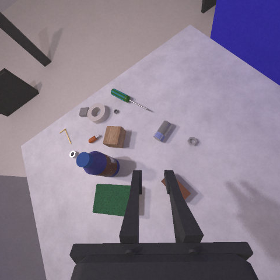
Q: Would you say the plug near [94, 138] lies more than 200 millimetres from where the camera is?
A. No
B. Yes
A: B.
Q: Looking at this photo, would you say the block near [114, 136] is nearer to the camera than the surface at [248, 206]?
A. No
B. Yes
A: A.
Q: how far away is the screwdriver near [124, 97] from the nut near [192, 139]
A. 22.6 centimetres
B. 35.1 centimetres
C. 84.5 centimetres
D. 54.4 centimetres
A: A.
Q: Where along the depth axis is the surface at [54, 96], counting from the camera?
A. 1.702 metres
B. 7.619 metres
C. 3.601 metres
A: A.
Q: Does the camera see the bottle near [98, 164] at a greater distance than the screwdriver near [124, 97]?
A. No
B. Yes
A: A.
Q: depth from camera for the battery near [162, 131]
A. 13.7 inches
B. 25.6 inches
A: A.
